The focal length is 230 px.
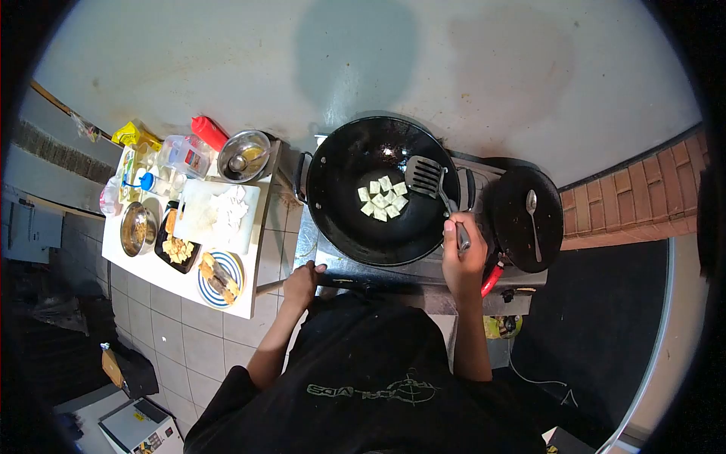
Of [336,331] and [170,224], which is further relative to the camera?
[170,224]

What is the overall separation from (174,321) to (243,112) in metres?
1.63

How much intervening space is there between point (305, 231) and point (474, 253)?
48.4 centimetres

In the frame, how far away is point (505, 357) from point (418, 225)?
1.42m

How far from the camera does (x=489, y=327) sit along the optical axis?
1024 mm

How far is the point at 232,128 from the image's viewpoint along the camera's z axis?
2.076 ft

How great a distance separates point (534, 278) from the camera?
536 millimetres

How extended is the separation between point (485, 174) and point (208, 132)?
84.1 cm

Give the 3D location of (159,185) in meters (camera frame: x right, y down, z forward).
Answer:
(-0.701, -0.135, 0.585)

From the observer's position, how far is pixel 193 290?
0.62m

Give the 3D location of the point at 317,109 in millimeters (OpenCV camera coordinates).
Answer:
(-108, -299, 546)

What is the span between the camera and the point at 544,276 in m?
0.54

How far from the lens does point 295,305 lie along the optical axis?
1.405 feet

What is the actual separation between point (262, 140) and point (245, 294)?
0.49 meters

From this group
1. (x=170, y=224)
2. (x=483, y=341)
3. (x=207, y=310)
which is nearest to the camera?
(x=483, y=341)

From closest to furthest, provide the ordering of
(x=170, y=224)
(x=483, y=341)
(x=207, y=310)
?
(x=483, y=341), (x=170, y=224), (x=207, y=310)

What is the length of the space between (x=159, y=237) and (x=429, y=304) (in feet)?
3.16

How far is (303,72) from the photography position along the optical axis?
401 mm

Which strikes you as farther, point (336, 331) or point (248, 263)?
point (248, 263)

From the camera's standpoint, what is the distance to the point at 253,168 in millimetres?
694

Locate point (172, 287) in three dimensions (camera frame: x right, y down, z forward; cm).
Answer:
(-65.9, 22.4, 60.6)

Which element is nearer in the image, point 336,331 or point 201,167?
point 336,331

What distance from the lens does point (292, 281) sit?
0.47m
